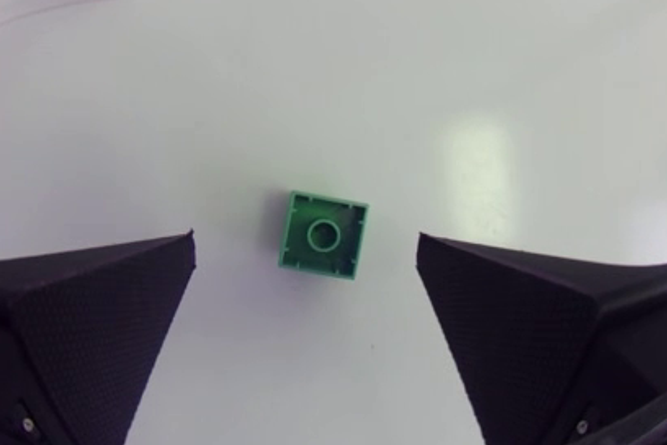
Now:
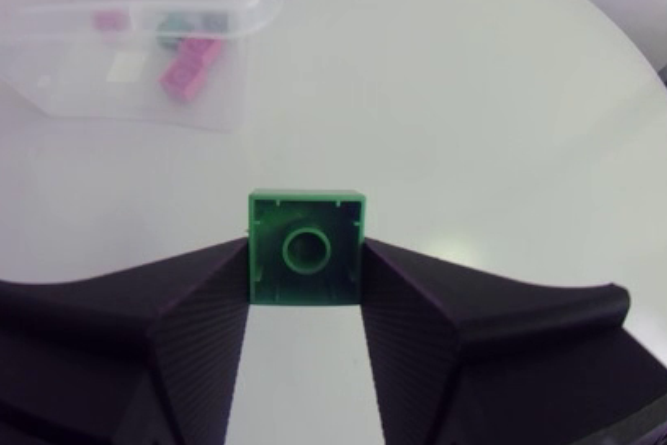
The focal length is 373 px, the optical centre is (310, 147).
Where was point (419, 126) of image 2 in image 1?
out of view
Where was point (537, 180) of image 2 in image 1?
[617, 32]
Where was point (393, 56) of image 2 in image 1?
out of view
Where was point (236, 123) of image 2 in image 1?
out of view
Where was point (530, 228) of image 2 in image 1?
[619, 103]
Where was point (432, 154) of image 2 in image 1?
out of view
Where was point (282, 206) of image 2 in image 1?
moved
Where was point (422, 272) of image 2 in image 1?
on the gripper
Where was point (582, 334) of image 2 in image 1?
on the gripper
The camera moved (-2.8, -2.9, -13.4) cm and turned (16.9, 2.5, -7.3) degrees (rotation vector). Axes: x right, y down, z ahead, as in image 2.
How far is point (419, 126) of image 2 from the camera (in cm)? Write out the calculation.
In image 1: out of view, so can't triangulate
Depth: about 35.2 cm
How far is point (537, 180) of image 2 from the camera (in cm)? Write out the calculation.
In image 1: (617, 32)
Lens distortion: too large to triangulate
Depth: about 33.9 cm
